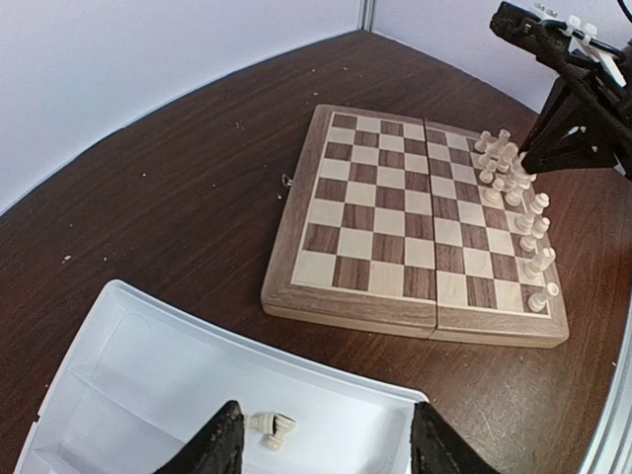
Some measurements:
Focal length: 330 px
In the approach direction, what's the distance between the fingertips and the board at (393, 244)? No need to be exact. About 0.21 meters.
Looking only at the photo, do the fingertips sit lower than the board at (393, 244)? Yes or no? Yes.
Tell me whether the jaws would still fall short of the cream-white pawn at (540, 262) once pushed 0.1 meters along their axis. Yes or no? Yes.
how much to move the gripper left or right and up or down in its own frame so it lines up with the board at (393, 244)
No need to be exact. The in-plane displacement from the gripper axis to the board at (393, 244) amounts to 0.06 meters to the right and 0.03 meters down.
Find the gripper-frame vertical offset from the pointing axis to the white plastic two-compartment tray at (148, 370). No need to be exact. Shift 0.10 meters down.
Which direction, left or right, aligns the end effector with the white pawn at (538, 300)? Confirmed: right.
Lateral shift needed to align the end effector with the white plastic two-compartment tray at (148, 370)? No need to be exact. Around 0.15 meters to the left.
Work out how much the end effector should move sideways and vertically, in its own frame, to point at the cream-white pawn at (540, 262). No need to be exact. Go 0.20 meters to the right and 0.03 meters down.
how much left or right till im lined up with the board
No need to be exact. About 0.06 meters to the right, I think.
